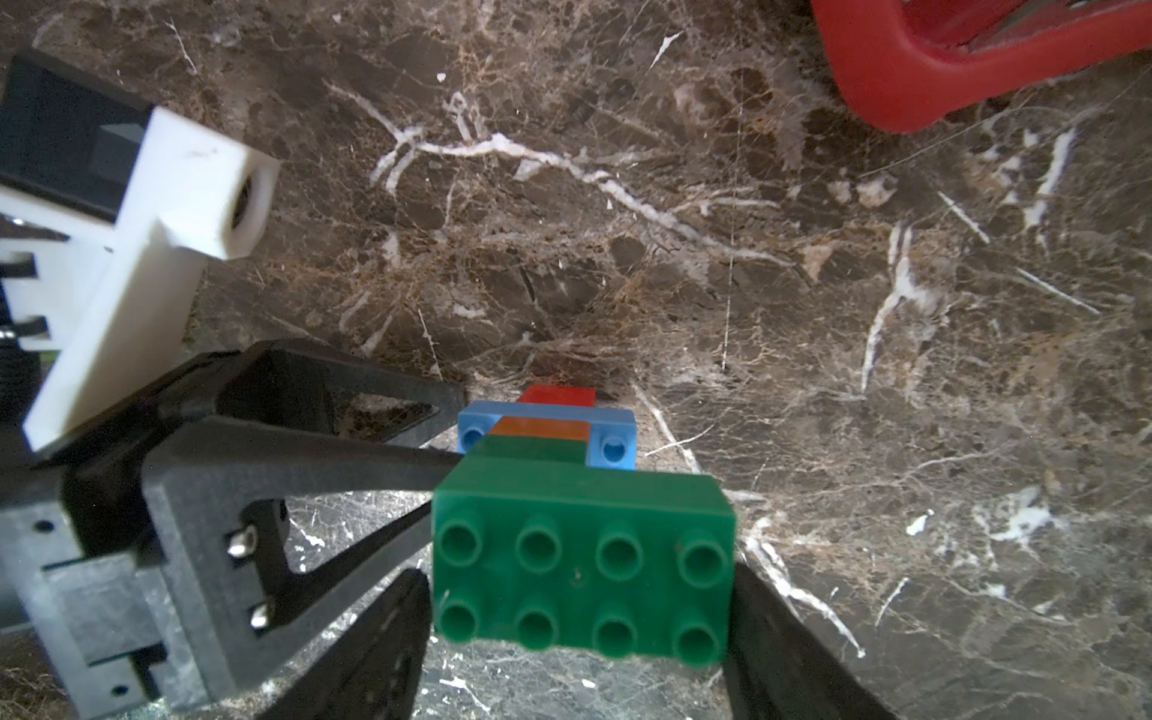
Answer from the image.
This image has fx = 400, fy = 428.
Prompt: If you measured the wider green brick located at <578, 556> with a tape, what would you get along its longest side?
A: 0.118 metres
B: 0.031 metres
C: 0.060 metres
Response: C

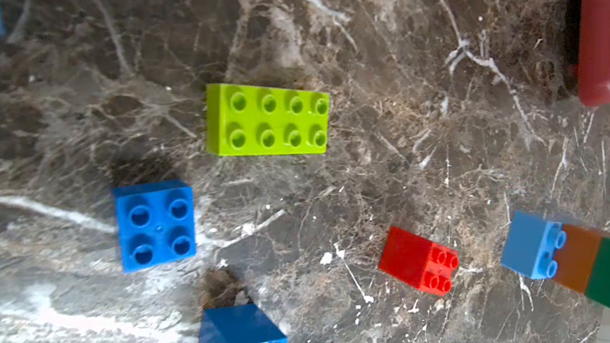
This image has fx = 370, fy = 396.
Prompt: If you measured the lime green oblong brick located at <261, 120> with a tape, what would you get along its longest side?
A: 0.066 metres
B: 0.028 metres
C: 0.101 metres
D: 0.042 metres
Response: A

